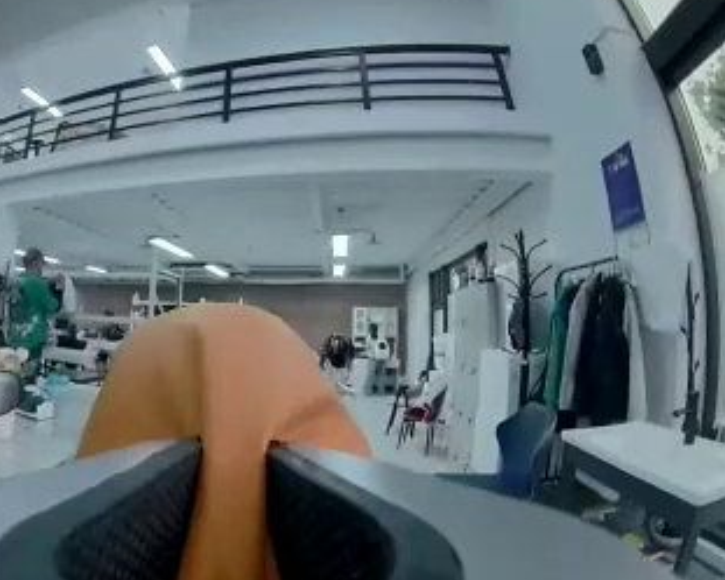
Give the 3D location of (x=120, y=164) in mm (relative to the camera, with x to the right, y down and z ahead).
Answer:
(-2086, -1145, 2505)

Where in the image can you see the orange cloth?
[206, 576]

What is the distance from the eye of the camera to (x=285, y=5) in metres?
3.12

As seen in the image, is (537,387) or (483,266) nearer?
(537,387)

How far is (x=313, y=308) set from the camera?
7.06m

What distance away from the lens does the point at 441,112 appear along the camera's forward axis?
8.792 feet

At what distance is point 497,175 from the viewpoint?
2.88 m

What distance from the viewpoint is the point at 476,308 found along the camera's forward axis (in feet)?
11.22

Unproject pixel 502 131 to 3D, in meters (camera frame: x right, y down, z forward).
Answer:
(1.143, -1.193, 2.710)

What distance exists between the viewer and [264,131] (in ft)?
8.30

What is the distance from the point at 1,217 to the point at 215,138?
269.3 cm

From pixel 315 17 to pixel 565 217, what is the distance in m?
2.98

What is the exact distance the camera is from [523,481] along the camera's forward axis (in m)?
1.55

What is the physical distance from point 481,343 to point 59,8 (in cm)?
626.5

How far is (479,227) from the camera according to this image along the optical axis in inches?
182.05

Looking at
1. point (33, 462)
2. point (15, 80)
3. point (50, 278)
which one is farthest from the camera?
point (15, 80)

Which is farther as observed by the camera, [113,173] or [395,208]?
[395,208]

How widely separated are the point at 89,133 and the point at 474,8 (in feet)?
14.22
